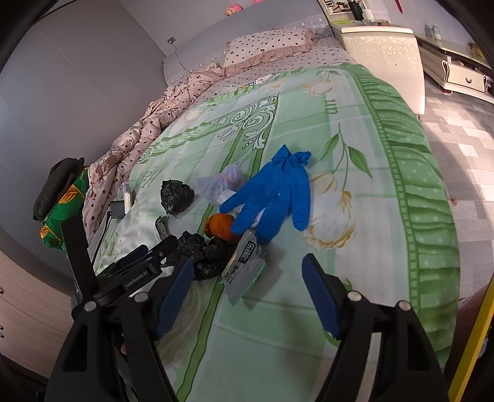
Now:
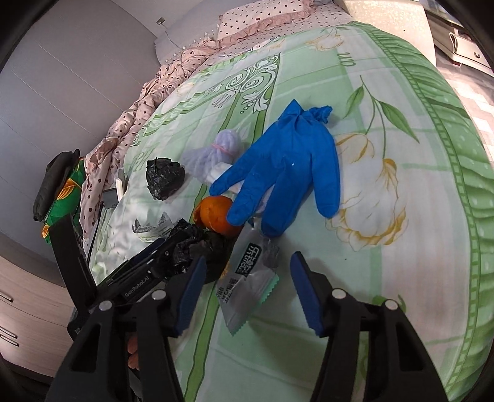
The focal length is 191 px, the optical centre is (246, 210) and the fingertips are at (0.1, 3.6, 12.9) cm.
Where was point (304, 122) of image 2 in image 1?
[289, 165]
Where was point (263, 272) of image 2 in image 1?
[256, 260]
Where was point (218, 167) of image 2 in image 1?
[225, 193]
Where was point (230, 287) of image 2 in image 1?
[233, 272]
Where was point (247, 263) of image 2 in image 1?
[246, 254]
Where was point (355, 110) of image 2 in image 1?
[329, 154]
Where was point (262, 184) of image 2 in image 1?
[257, 207]
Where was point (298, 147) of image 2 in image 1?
[283, 182]
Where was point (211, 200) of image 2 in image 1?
[219, 216]
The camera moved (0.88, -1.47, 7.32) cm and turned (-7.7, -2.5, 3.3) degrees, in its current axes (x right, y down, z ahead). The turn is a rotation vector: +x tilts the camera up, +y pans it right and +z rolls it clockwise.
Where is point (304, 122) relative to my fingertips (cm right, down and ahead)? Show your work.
Match in image 1: (289, 165)
Lens distortion: too large to triangulate
Depth by eye ≈ 15.4 cm
Right of the camera ≈ 5.2 cm
Down from the camera ≈ -8.0 cm
From the fingertips = (right, down, depth) - fingertips = (5.2, -8.0, 15.4) - (0.1, 3.6, 12.9) = (5.1, -11.6, 2.5) cm
Between the fingers? no
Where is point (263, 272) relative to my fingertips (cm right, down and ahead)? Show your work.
Match in image 1: (256, 260)
Lens distortion: small
With the camera's turn undone = (256, 260) rotated by (7.7, 2.5, -3.3) degrees = (266, 233)
Parallax in y = 233 - 272 = -39 px
Pixels from centre = 233 - 210 = 23 px
Depth = (focal length · move down - pixels from centre · move ahead) / parallax = (191 · (-1.47) - 23 · 7.32) / (-39) = (-280.77 - 168.36) / (-39) = -449.13 / (-39) = 11.5 cm
Right of the camera ≈ 1.0 cm
Down from the camera ≈ 3.9 cm
From the fingertips = (right, down, depth) - fingertips = (1.0, 3.9, 11.5) - (0.1, 3.6, 12.9) = (0.9, 0.3, -1.4) cm
Between the fingers? yes
